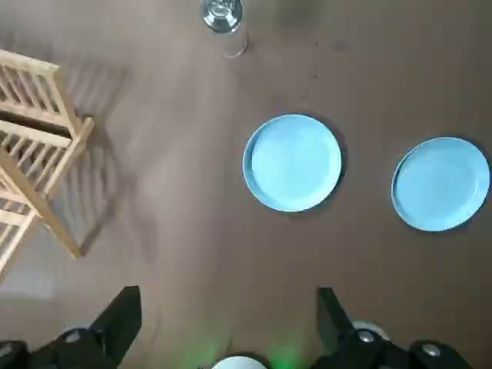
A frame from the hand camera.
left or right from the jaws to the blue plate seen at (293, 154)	right
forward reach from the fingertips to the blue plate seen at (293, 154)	42.8 centimeters
